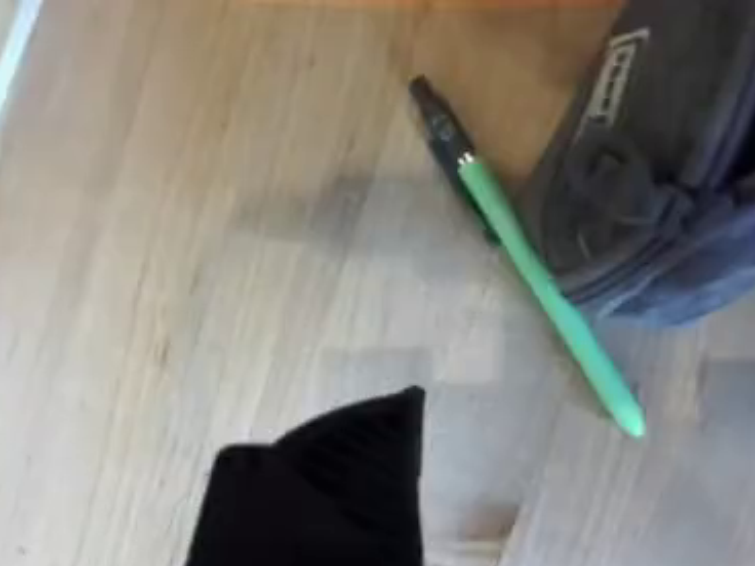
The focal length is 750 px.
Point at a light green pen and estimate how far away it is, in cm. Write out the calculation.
Pixel: (470, 177)
Edges: (411, 84), (637, 435)
Size in pixels = √((637 − 411)² + (435 − 84)²) = 417 px
Actual size ≈ 15.0 cm
Distance from the camera = focal length × actual size / size in pixels = 750 × 15.0 / 417 = 27.0 cm
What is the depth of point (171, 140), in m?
0.278
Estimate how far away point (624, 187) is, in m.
0.192
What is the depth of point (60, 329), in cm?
28.9
